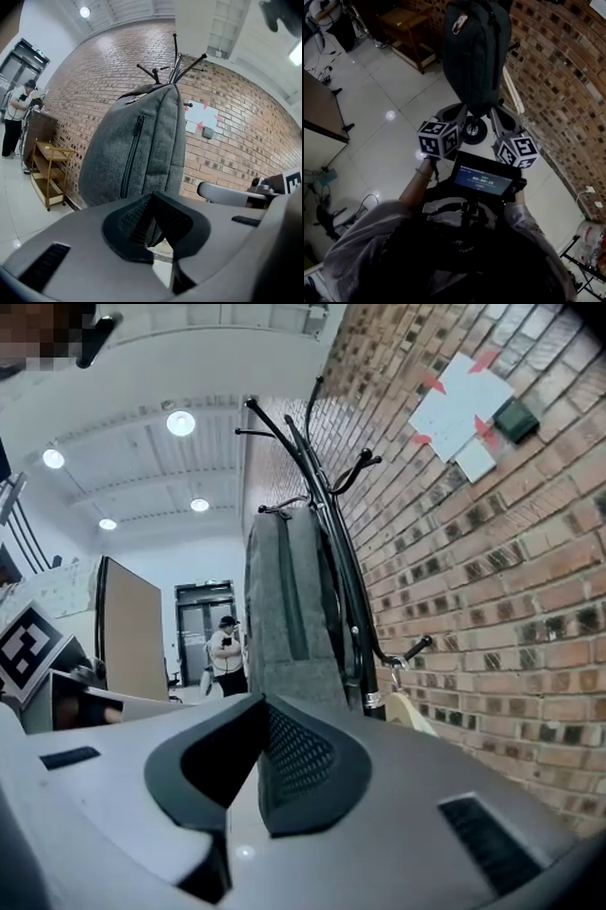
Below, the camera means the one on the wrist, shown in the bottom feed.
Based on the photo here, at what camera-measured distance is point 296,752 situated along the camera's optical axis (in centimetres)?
8.1

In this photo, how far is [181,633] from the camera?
3.84m

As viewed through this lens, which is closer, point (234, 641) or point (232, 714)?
point (232, 714)

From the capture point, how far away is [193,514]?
4235mm

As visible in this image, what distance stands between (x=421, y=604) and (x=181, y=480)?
191.32 inches

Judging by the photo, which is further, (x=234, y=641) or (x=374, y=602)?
(x=234, y=641)

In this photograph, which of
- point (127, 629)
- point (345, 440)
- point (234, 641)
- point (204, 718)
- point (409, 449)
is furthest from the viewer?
point (234, 641)

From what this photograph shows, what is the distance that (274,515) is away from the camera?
0.802ft

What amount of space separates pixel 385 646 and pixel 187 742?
2.746 ft

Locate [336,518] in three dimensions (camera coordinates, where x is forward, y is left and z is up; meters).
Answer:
(0.354, -0.070, 0.174)

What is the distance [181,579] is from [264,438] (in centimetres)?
363.7

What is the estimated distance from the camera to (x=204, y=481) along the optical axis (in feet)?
11.41

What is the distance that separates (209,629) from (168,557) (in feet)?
7.09

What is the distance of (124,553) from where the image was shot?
3415 millimetres

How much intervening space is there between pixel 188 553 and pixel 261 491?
9.678 feet

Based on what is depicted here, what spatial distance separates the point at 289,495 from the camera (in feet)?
4.88

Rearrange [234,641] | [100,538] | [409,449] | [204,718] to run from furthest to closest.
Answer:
1. [100,538]
2. [234,641]
3. [409,449]
4. [204,718]

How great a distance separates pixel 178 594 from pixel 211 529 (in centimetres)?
195.2

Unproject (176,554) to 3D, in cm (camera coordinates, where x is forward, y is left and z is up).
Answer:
(396.3, 317.6, 134.0)

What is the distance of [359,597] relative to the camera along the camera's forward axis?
0.33 metres

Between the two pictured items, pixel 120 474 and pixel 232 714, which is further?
pixel 120 474

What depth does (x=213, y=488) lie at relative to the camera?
3.77 metres

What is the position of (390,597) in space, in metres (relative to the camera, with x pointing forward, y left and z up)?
(0.733, -0.348, 0.038)
